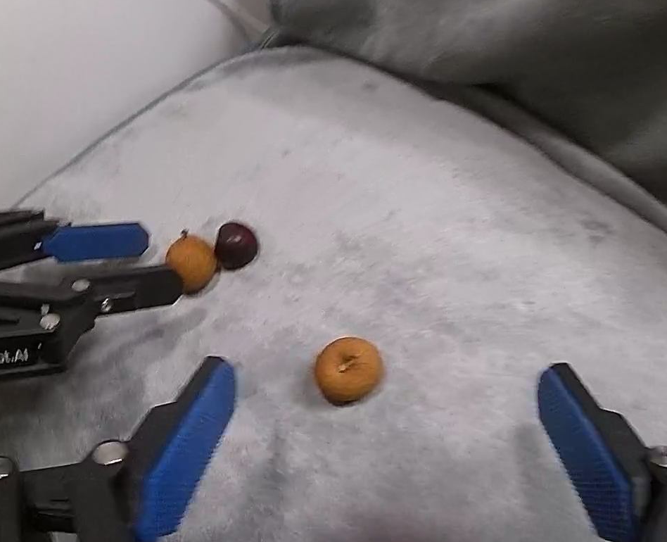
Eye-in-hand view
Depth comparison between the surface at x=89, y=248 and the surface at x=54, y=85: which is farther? It's the surface at x=54, y=85.
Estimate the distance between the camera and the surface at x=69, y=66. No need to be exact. The depth is 11 inches.
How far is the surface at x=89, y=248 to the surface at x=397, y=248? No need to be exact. Approximately 6 inches.
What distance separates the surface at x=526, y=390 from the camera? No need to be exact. Roughly 6 inches.
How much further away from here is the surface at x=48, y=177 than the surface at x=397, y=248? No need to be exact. The surface at x=48, y=177 is 4 inches farther back.
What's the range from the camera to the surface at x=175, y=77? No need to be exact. Approximately 14 inches.
